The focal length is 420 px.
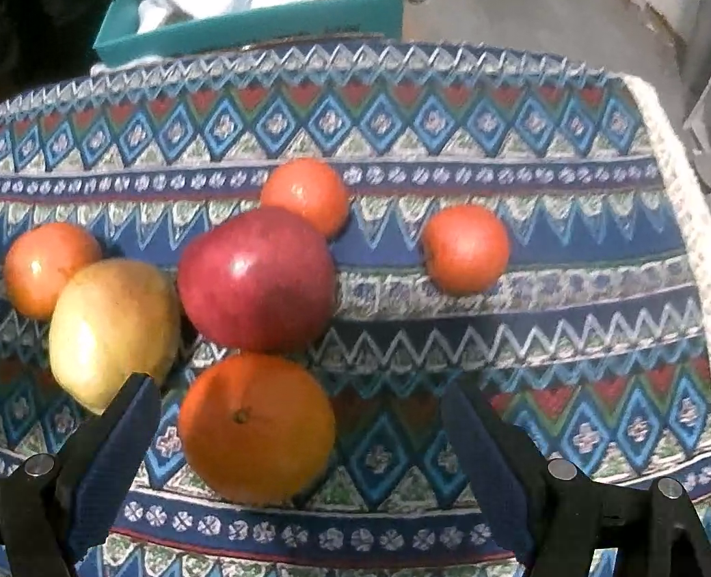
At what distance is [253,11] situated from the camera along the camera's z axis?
35.0cm

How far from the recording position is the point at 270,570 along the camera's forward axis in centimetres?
15.8

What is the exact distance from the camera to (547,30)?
911 mm

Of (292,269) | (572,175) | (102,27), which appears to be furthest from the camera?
(102,27)

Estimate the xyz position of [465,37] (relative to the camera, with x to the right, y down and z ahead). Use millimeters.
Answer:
(289, -604, 876)

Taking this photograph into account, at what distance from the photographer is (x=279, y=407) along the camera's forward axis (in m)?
0.15

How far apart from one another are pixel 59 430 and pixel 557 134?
14.50 inches

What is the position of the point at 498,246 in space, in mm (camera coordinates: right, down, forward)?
(69, -20, 196)

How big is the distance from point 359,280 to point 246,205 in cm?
8.5

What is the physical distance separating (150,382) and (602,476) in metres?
0.21

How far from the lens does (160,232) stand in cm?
24.3

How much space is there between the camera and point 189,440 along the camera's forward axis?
14.9 centimetres

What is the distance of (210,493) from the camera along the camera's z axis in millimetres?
179

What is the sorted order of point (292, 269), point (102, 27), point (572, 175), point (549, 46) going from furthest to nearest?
point (549, 46), point (102, 27), point (572, 175), point (292, 269)

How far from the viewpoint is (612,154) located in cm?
24.6

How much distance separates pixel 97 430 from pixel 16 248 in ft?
0.56

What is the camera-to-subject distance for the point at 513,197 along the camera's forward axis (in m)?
0.25

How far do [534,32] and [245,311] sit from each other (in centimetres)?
114.0

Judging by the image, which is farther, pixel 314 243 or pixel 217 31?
pixel 217 31

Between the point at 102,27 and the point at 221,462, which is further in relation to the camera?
the point at 102,27

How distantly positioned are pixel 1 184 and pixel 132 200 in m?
0.13

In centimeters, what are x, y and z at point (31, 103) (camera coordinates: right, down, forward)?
(-28.3, -16.6, 26.6)

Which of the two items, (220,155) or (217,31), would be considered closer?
(220,155)
